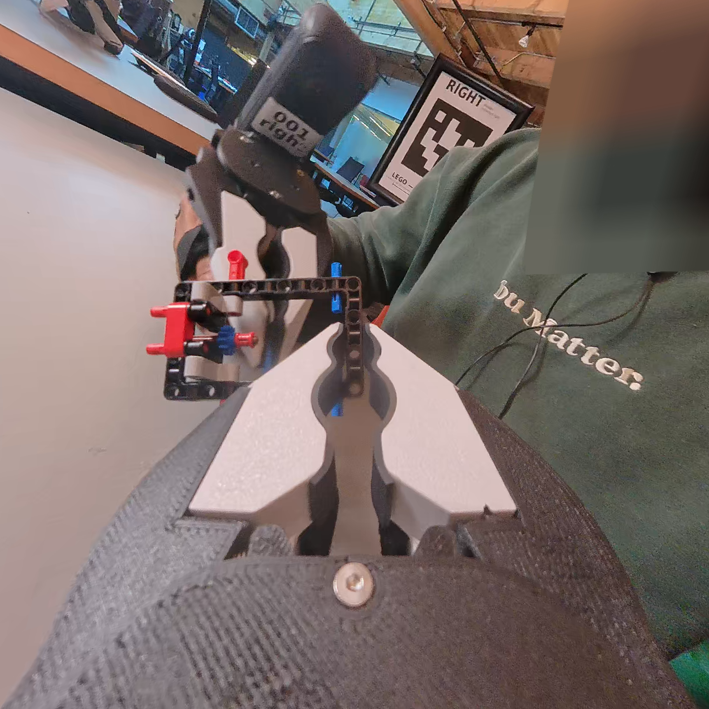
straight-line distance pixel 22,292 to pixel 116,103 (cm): 44.9
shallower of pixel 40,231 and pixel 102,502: pixel 102,502
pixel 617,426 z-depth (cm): 20.8
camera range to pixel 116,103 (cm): 47.8
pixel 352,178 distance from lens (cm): 444.5
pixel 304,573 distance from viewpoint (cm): 5.1
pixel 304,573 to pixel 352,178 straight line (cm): 499.6
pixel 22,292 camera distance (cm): 19.7
